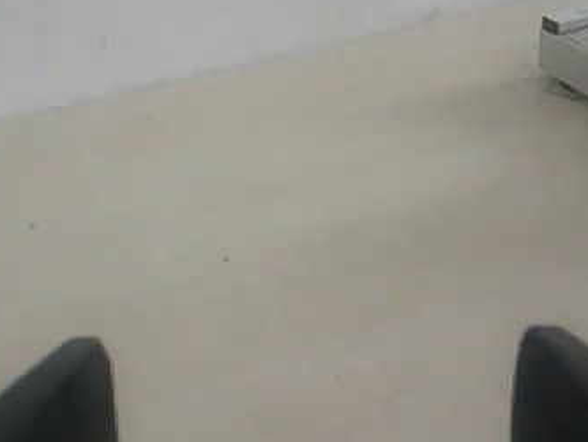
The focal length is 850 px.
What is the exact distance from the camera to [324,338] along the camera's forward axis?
1.346 ft

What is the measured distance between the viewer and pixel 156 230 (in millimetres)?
502

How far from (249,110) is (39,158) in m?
0.151

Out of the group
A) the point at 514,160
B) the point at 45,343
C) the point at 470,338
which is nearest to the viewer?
the point at 470,338

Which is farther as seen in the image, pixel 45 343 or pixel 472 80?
pixel 472 80

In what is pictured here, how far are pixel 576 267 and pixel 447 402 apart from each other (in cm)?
11.6

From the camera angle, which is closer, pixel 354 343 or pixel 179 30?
pixel 354 343

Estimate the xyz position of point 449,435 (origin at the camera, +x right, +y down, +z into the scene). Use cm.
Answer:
(6.4, 8.8, 35.4)

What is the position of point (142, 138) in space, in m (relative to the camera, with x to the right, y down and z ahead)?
(-0.107, -0.058, 0.600)

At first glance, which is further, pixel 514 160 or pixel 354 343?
pixel 514 160

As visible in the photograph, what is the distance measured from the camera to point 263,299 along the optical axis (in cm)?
43.9

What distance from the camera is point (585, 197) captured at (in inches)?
19.21

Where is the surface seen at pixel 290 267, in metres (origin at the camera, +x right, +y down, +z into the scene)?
(-0.002, 0.025, 0.460)

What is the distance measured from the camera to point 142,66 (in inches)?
26.48

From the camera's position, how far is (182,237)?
1.621ft

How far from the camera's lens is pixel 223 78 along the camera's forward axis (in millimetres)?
674

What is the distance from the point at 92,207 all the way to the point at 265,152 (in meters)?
0.118

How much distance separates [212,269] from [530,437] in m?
0.364

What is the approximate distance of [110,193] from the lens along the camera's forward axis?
542 millimetres

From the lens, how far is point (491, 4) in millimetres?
748

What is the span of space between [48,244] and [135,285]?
0.242ft

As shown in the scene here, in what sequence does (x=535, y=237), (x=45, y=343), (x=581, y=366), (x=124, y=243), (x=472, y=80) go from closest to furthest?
1. (x=581, y=366)
2. (x=45, y=343)
3. (x=535, y=237)
4. (x=124, y=243)
5. (x=472, y=80)

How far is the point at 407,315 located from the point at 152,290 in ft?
0.447
